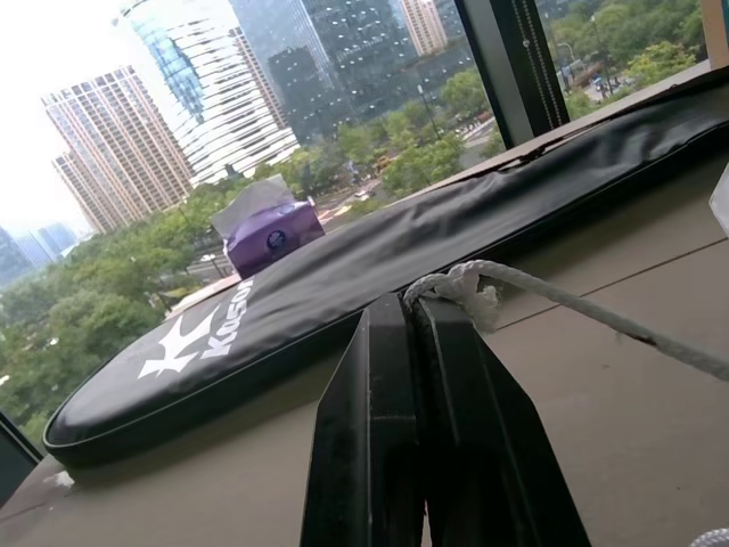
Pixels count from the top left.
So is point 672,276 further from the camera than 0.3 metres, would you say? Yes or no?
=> no
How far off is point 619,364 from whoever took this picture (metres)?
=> Its depth is about 0.129 metres.
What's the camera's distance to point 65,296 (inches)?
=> Roughly 49.6 inches from the viewpoint.
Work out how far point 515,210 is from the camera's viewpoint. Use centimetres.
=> Its depth is about 24.7 centimetres.
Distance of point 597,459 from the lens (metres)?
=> Somewhere near 0.106 metres.
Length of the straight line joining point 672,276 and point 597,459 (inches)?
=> About 3.4 inches.
